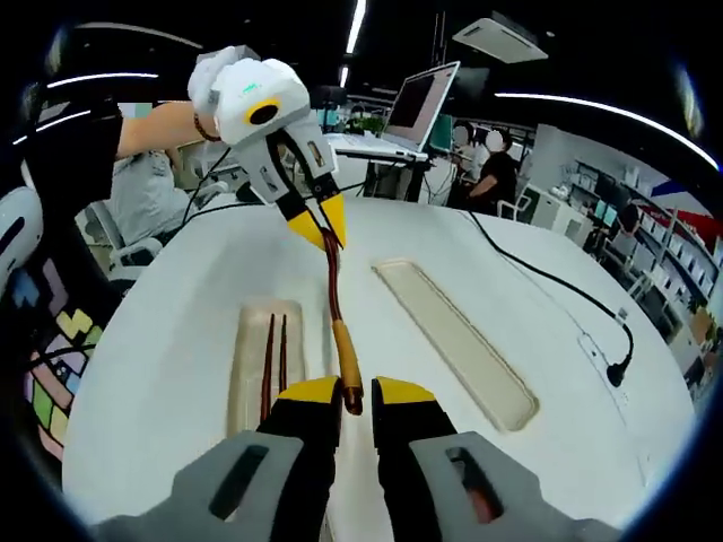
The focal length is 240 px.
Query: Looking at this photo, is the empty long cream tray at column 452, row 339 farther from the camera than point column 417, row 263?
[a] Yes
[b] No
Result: b
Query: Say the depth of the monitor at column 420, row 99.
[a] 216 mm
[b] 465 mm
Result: b
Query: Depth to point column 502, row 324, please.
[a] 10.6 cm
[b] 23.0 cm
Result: b
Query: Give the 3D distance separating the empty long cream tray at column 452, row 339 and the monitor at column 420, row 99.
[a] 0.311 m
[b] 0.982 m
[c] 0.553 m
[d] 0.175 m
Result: c
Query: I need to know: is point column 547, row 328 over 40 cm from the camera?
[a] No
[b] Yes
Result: a
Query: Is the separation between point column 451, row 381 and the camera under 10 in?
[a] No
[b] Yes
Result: b
